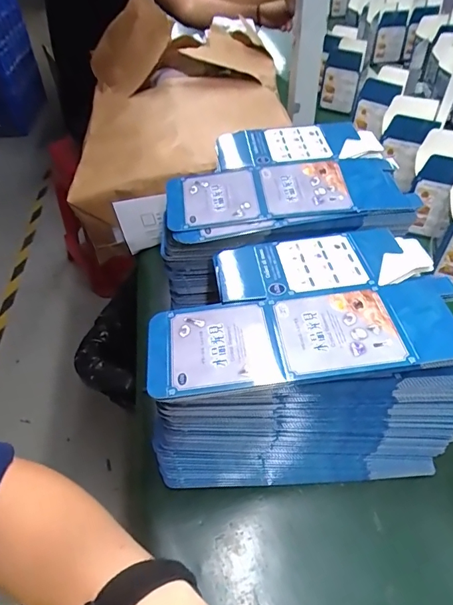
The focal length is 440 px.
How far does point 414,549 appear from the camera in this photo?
0.35 meters

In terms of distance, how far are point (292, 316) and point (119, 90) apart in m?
0.62

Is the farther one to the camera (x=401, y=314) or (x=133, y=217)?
(x=133, y=217)

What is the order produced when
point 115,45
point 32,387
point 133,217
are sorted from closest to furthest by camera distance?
point 133,217 → point 115,45 → point 32,387

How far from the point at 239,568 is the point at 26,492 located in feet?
0.58

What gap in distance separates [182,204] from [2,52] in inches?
86.54

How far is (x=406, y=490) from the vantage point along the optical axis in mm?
382

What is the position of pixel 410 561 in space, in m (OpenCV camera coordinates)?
(0.148, 0.208, 0.350)

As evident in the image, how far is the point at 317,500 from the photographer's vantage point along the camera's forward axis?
382 millimetres

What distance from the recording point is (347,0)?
1289 millimetres

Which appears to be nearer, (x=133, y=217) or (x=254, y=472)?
(x=254, y=472)

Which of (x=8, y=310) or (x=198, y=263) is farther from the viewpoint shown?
(x=8, y=310)

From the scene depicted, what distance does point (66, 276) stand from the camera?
1569 mm

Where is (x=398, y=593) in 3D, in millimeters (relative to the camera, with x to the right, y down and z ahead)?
(133, 224, 337)

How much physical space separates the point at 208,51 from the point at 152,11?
0.11m

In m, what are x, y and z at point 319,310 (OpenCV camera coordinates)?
(0.071, 0.006, 0.336)

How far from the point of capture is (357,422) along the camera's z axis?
358 mm

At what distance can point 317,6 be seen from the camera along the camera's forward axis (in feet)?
2.07

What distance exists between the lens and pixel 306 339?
318 millimetres

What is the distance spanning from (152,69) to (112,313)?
1.409 ft

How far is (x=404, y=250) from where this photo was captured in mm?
386

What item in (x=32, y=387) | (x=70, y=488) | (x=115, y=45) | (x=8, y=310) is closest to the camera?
(x=70, y=488)
